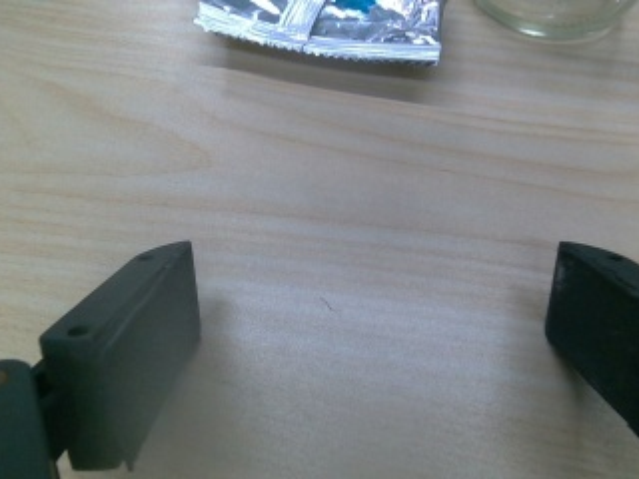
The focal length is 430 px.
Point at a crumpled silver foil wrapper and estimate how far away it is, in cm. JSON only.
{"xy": [320, 22], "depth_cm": 14.1}
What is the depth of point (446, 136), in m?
0.132
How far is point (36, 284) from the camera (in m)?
0.108
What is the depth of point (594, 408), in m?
0.096
